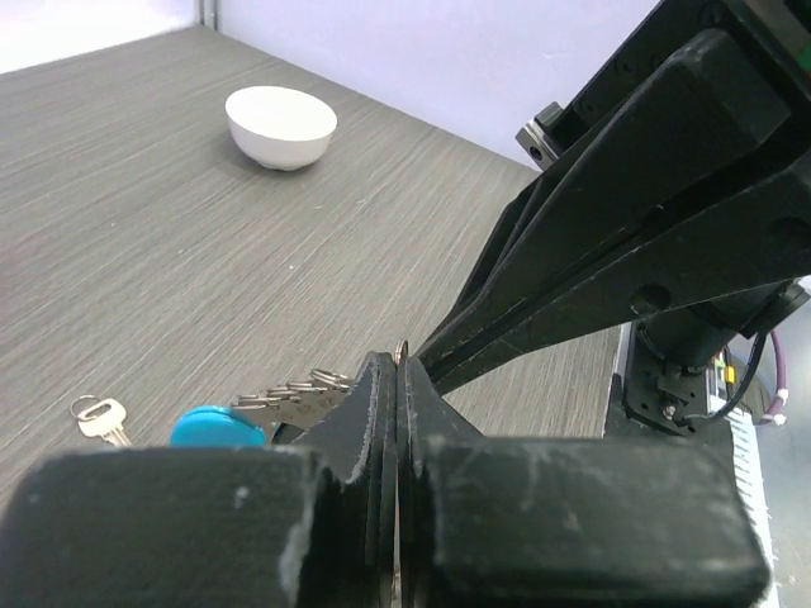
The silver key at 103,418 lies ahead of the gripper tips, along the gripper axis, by 58 millimetres.
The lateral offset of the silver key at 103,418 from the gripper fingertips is 179 millimetres to the left.
